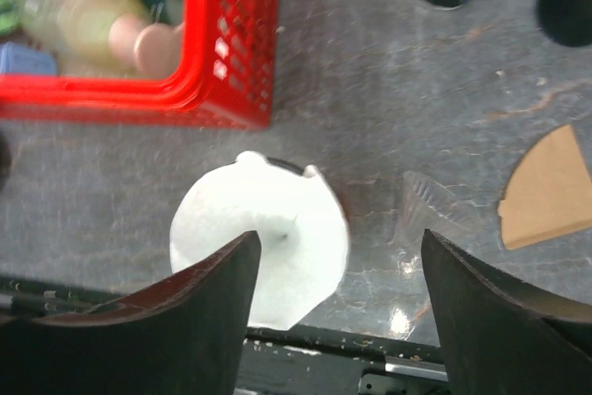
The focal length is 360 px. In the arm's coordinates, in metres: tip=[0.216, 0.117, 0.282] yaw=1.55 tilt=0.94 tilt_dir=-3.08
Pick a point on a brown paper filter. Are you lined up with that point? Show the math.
Brown paper filter: at (550, 207)
Where the gripper would land if lowered straight down: (352, 233)
Gap right in the image ~ 0.206 m
Gap up in the image ~ 0.017 m
Image right, in the arm's axes = (cos(yaw), sin(yaw)) = (cos(1.55), sin(1.55)) = (0.021, 1.000)
Image up, in the arm's axes = (-sin(yaw), cos(yaw)) = (-1.000, 0.021)
Move = gap right * image right + gap up * image up = 0.206 * (0.021, 1.000) + 0.017 * (-1.000, 0.021) = (-0.013, 0.206) m
New position = tip + move = (0.216, 0.117) + (-0.013, 0.206) = (0.203, 0.323) m
Length of the move = sqrt((-0.013)**2 + 0.206**2) = 0.206 m
Lined up (within 0.02 m)? 0.206 >= 0.02, so no
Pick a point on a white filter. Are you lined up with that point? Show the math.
White filter: at (250, 197)
Where the gripper would land if lowered straight down: (352, 233)
Gap right in the image ~ -0.058 m
Gap up in the image ~ 0.022 m
Image right, in the arm's axes = (cos(yaw), sin(yaw)) = (cos(1.55), sin(1.55)) = (0.021, 1.000)
Image up, in the arm's axes = (-sin(yaw), cos(yaw)) = (-1.000, 0.021)
Move = gap right * image right + gap up * image up = -0.058 * (0.021, 1.000) + 0.022 * (-1.000, 0.021) = (-0.023, -0.058) m
New position = tip + move = (0.216, 0.117) + (-0.023, -0.058) = (0.193, 0.059) m
Length of the move = sqrt((-0.023)**2 + (-0.058)**2) = 0.062 m
Lined up (within 0.02 m)? 0.062 >= 0.02, so no
